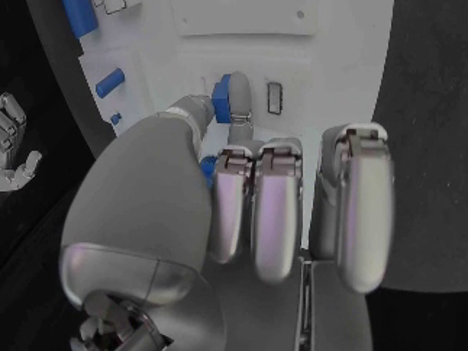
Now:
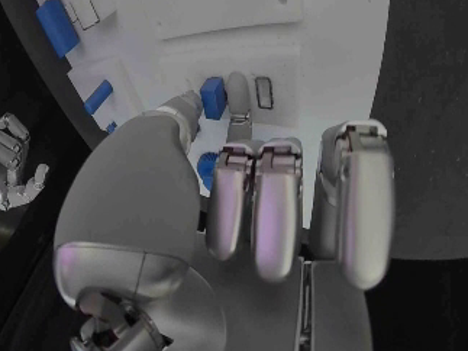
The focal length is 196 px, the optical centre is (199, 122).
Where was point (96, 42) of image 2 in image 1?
[114, 30]
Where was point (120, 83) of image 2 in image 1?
[133, 73]
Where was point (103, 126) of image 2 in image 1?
[107, 117]
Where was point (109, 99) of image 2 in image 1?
[119, 88]
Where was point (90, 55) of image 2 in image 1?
[106, 42]
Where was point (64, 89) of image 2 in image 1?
[71, 74]
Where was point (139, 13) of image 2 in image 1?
[165, 8]
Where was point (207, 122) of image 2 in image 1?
[216, 126]
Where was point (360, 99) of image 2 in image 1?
[359, 114]
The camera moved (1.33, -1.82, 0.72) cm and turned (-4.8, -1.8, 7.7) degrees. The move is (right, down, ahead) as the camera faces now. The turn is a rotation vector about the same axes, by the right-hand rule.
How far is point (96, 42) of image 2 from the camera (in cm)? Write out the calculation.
Same point in image 1: (114, 30)
Lens distortion: too large to triangulate
Depth by eye ≈ 20.9 cm
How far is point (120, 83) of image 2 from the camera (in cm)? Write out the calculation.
Same point in image 1: (133, 73)
Lens distortion: too large to triangulate
Depth by eye ≈ 21.2 cm
